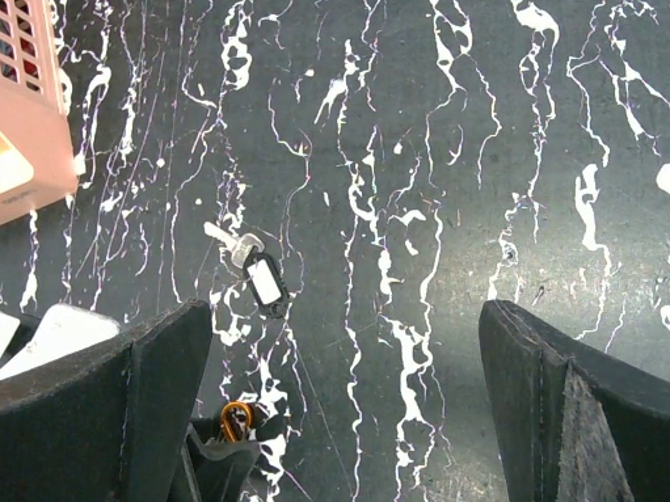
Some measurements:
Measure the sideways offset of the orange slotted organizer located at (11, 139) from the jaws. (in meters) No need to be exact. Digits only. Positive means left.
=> 0.25
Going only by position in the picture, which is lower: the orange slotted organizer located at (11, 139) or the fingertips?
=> The fingertips
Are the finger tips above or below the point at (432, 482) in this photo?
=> Above
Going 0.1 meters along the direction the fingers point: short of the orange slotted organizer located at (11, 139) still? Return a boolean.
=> True
